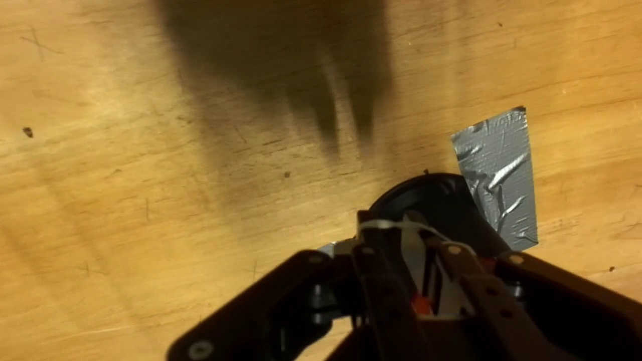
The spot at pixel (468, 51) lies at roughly 20.9 centimetres from the camera.
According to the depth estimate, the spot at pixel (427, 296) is 13.3 centimetres from the camera.
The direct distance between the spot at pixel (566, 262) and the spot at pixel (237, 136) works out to 28.6 centimetres.
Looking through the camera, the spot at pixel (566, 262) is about 30.8 centimetres away.
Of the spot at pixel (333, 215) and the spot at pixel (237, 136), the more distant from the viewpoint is the spot at pixel (333, 215).
